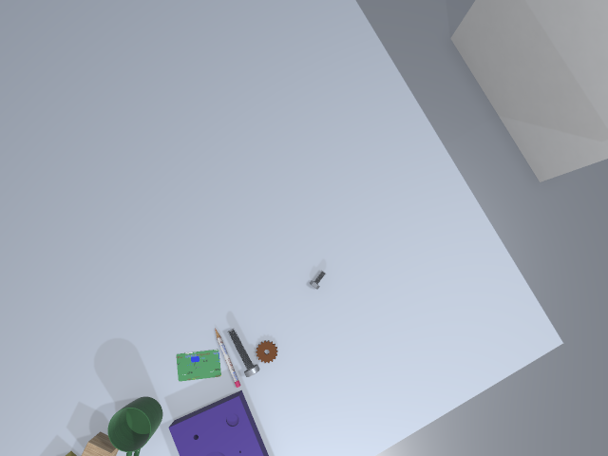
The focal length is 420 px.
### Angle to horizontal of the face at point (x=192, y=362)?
0°

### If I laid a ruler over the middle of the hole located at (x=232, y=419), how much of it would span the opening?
2.5 cm

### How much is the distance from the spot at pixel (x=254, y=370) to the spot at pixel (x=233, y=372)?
4.9 cm

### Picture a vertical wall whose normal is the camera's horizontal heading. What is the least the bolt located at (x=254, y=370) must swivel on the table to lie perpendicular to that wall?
32°

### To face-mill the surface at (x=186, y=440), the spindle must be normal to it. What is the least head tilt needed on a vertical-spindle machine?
0°

